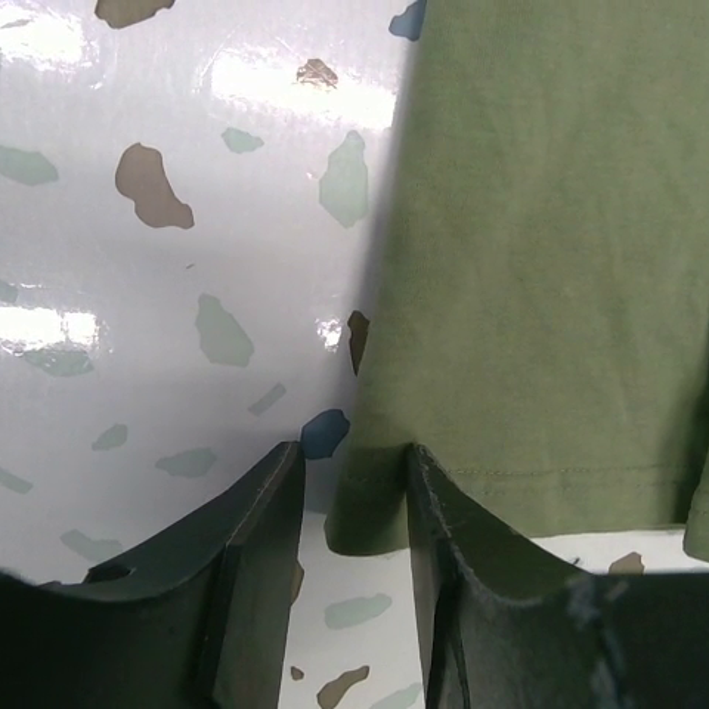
If every pixel's x were replaced by width minus x, which side would the olive cloth at (616, 247) land on, right or left?
Left.
If a grasp were aimed at the exact centre of this view, on which side of the olive cloth at (616, 247) would the gripper close, left or right?
Left.
